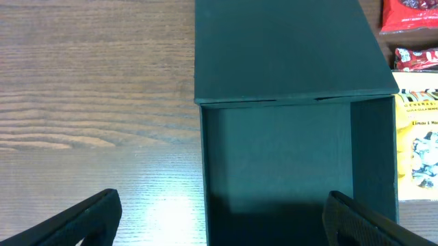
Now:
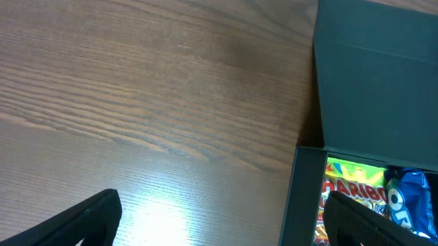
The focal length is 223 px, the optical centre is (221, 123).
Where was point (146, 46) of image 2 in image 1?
[19, 43]
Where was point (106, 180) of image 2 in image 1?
[19, 190]
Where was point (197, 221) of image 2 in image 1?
hidden
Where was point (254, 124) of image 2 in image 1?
[153, 96]
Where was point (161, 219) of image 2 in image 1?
hidden
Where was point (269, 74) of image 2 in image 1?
[156, 39]
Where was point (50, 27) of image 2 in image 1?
out of view
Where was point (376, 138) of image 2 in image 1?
[259, 78]
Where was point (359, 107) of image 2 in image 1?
[242, 48]
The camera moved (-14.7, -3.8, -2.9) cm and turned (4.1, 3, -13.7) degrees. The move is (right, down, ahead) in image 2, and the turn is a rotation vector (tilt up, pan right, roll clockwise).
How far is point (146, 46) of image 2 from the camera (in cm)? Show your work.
Same point in image 1: (19, 43)
Lens distortion: small
Corrected for the turn = (19, 43) rotated by (-4.1, -3, 13.7) degrees = (27, 10)
Parallax in x = 27 - 146 = -119 px
Pixels from centre = 27 - 221 = -194 px
Depth = (focal length · move right - pixels from centre · move ahead) / parallax = (223 · (-14.7) - (-194) · (-2.9)) / (-119) = (-3278.1 - 562.6) / (-119) = -3840.7 / (-119) = 32.3 cm
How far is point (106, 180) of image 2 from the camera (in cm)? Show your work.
Same point in image 1: (19, 190)
Lens distortion: small
Corrected for the turn = (19, 190) rotated by (-4.1, -3, 13.7) degrees = (-20, 156)
Parallax in x = -20 - 106 = -126 px
Pixels from centre = -20 - 221 = -241 px
Depth = (focal length · move right - pixels from centre · move ahead) / parallax = (223 · (-14.7) - (-241) · (-2.9)) / (-126) = (-3278.1 - 698.9) / (-126) = -3977 / (-126) = 31.6 cm
